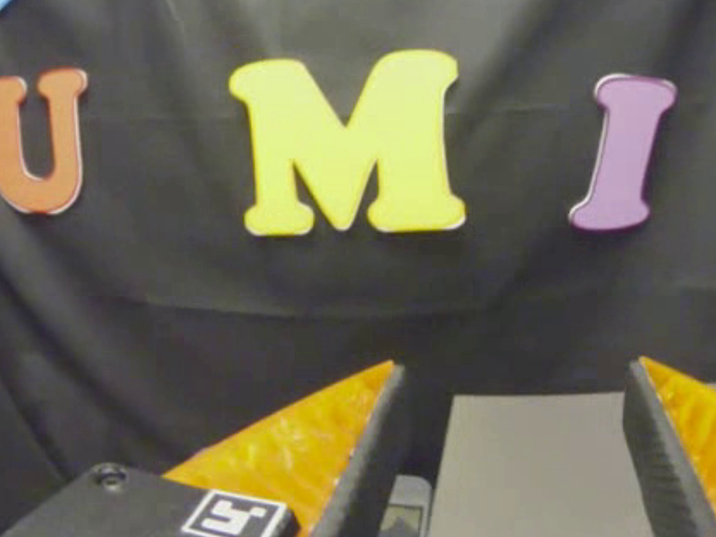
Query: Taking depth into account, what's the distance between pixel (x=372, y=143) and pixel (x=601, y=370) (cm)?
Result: ~61.6 cm.
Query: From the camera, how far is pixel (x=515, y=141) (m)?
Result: ~0.790 m.
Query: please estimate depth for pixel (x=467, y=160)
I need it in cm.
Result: ~81.2 cm.
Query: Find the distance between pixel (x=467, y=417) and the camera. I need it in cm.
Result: ~59.4 cm.
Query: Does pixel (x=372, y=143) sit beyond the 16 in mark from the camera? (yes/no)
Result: Yes.
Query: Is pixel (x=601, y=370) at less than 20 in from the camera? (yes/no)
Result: No.
